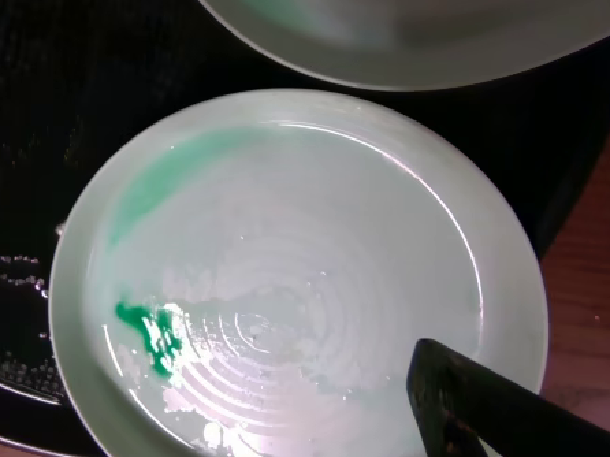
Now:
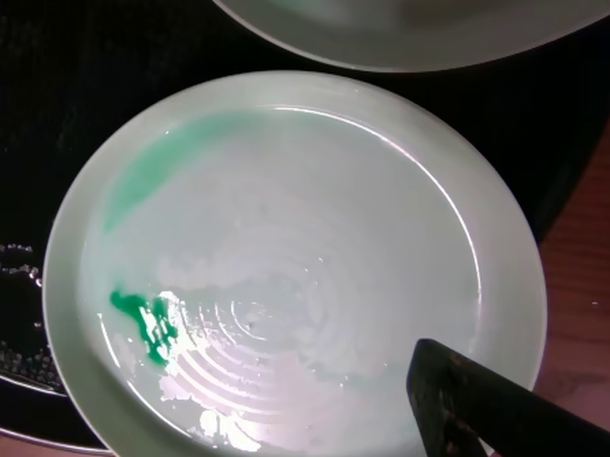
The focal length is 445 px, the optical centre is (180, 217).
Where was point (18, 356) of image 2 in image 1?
[23, 366]
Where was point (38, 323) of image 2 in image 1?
[44, 334]
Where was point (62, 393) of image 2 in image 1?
[65, 404]
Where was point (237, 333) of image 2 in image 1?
[240, 345]
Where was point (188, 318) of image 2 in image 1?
[192, 330]
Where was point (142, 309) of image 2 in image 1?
[147, 321]
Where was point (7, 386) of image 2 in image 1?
[10, 396]
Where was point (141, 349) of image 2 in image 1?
[145, 361]
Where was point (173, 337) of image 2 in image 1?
[176, 349]
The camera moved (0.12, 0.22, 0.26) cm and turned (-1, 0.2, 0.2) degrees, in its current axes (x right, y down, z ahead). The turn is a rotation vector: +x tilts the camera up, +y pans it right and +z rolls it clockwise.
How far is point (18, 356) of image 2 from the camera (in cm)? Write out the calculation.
Same point in image 1: (23, 366)
Lens distortion: small
Corrected for the turn = (23, 366) rotated by (1, -0.2, -0.2) degrees = (23, 358)
Parallax in x = 23 - 18 = 5 px, too small to triangulate
Estimated depth ~ 22.5 cm
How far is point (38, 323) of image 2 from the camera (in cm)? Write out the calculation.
Same point in image 1: (44, 334)
Lens distortion: small
Corrected for the turn = (44, 334) rotated by (1, -0.2, -0.2) degrees = (43, 326)
Parallax in x = 43 - 38 = 5 px, too small to triangulate
Estimated depth ~ 21.7 cm
